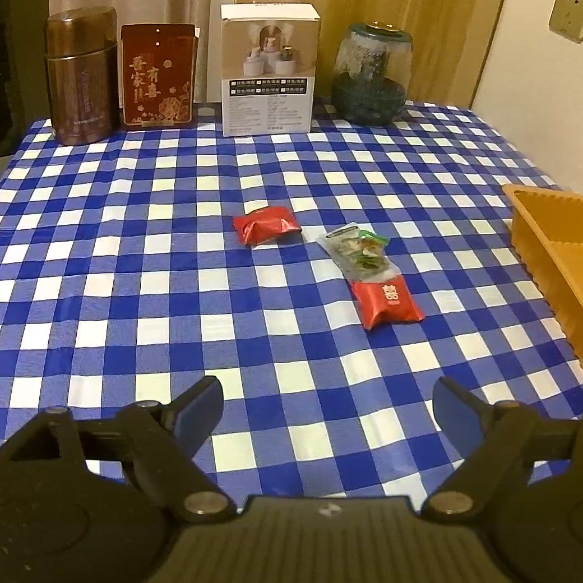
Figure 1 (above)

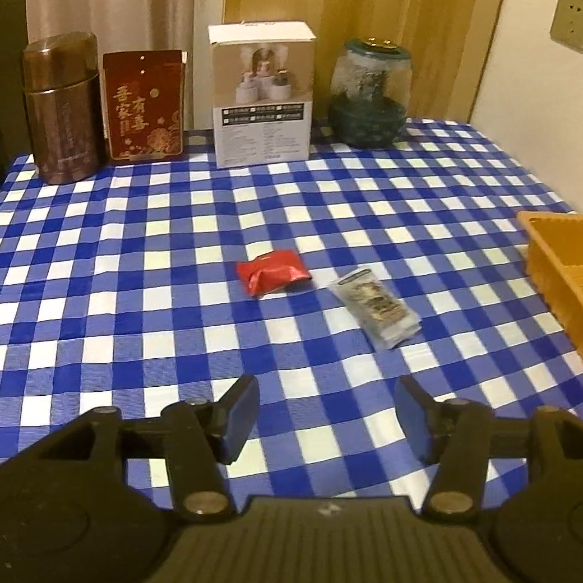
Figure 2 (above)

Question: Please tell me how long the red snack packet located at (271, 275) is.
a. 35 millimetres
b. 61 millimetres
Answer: b

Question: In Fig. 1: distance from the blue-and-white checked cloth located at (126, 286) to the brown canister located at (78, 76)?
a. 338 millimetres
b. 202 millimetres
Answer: a

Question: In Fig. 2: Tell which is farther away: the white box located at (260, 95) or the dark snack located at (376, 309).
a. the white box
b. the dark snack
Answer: a

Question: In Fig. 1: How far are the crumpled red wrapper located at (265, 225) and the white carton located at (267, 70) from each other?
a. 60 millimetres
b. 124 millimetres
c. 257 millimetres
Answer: c

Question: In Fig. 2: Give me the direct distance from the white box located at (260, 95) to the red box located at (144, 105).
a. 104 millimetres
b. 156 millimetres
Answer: b

